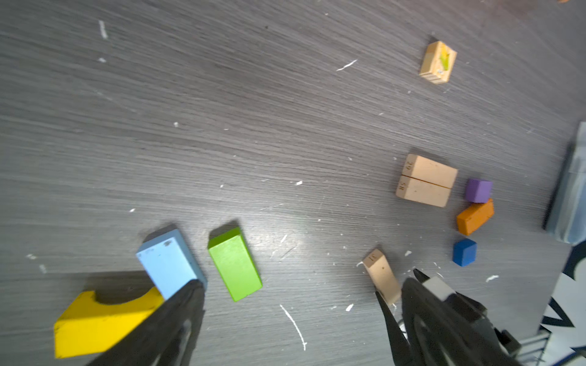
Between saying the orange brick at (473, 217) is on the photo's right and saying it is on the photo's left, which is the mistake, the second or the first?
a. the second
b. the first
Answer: a
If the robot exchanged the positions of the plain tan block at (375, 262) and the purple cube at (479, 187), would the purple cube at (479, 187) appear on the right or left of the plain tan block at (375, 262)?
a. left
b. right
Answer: a
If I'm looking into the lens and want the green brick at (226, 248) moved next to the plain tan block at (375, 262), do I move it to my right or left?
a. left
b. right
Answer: a
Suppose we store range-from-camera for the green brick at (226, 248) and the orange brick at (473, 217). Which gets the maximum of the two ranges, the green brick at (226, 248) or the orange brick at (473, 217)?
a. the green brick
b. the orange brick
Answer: b
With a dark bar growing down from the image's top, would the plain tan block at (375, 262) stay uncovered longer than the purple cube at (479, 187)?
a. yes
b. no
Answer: a
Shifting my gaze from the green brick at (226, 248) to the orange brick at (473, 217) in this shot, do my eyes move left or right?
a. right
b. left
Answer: a
